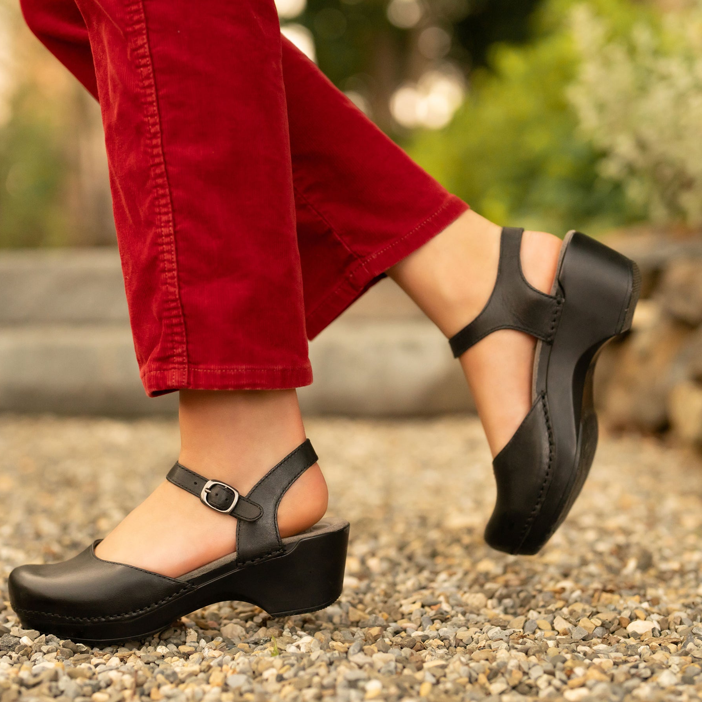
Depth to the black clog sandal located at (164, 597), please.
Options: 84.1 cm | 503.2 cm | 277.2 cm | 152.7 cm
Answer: 84.1 cm
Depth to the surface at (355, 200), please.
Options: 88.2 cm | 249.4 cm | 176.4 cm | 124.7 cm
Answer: 88.2 cm
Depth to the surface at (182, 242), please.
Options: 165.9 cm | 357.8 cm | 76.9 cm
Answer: 76.9 cm
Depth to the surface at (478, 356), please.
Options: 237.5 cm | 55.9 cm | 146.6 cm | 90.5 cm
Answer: 90.5 cm
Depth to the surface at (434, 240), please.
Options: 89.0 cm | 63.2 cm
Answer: 89.0 cm
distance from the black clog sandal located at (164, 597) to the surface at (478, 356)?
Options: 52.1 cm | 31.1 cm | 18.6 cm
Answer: 31.1 cm
